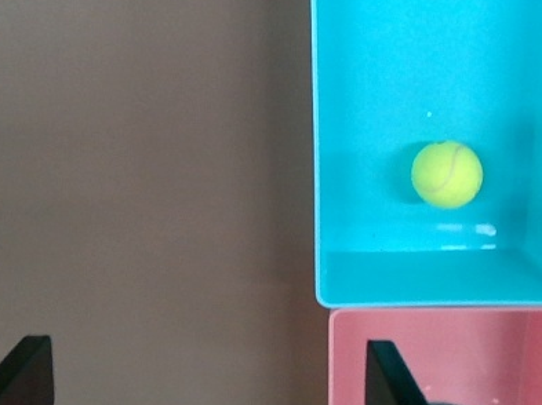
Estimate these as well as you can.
Where in the image can you see the blue bin? It may not be in the frame, in which case answer "not visible".
(337, 102)
Grasp planning: width of the ball located at (447, 171), in centimeters? A rough figure will do. It may not be in the frame, in which case answer "not visible".
7 cm.
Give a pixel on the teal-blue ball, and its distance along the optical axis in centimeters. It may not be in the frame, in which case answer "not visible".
not visible
